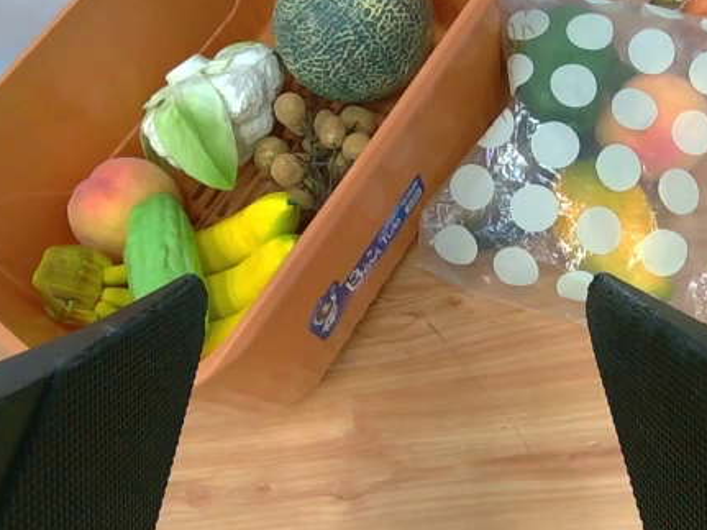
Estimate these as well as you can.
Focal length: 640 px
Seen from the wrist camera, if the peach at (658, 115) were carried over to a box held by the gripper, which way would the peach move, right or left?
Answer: left
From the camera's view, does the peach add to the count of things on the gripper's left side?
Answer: no
